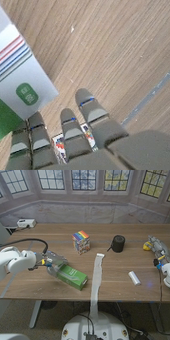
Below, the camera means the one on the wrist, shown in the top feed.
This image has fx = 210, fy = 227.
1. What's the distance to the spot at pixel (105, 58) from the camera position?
approx. 28.4 centimetres
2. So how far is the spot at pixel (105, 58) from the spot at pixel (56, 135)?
approx. 11.8 centimetres
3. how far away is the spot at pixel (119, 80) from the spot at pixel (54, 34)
approx. 14.1 centimetres
